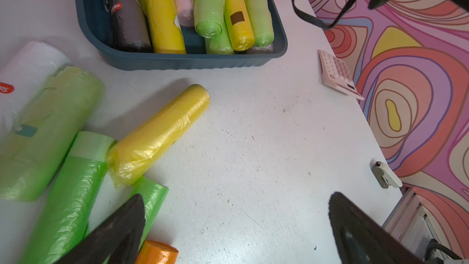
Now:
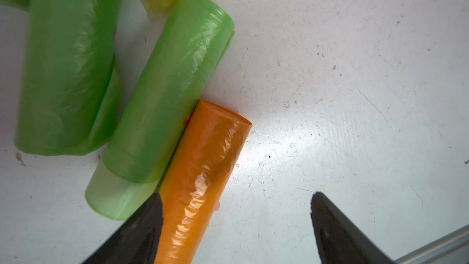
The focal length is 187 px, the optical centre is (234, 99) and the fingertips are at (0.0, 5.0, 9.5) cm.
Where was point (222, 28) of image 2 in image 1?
[162, 192]
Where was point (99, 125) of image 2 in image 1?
out of view
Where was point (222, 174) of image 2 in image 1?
out of view
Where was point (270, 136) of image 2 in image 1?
[192, 258]
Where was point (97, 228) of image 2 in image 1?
out of view
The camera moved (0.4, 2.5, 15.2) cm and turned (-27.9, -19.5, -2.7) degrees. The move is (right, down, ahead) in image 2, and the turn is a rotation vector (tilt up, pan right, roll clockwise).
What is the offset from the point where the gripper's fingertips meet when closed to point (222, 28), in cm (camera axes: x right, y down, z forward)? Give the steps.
Match in image 1: (162, 192)
Lens distortion: small, but non-square pixels can throw off triangulation
Depth by eye ≈ 11.8 cm
Right of the camera ≈ -0.8 cm
Down from the camera ≈ -4.2 cm
Offset = (right, down, depth) - fingertips = (-0.8, -4.2, 11.8) - (0.0, 5.0, 9.5) = (-0.8, -9.2, 2.3) cm
Between the fingers? no
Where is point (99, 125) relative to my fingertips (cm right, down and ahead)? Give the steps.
Match in image 1: out of view, so can't triangulate
Depth by eye ≈ 12.3 cm
Right of the camera = (x - centre x) × depth / focal length = (99 - 234) × 12.3 / 187 = -8.9 cm
Down from the camera = (y - centre y) × depth / focal length = (125 - 99) × 12.3 / 187 = 1.7 cm
Offset = (right, down, depth) - fingertips = (-8.9, 1.7, 12.3) - (0.0, 5.0, 9.5) = (-8.9, -3.3, 2.8) cm
Between the fingers? no
